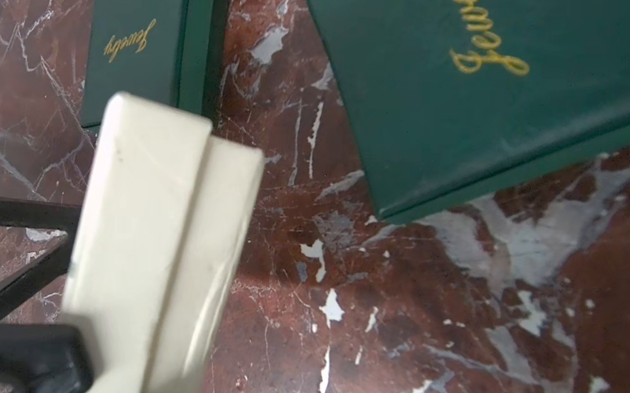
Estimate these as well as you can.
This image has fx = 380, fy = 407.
Of the point at (476, 85) and the point at (142, 141), which one is farther from the camera? point at (476, 85)
Tell me how far into the scene the point at (157, 139) sits, measured from the camera. Give it in m. Leave out the unit. 0.077
Please report the distance between the lens and the point at (67, 1). Give it in m. Leave out the unit. 0.302
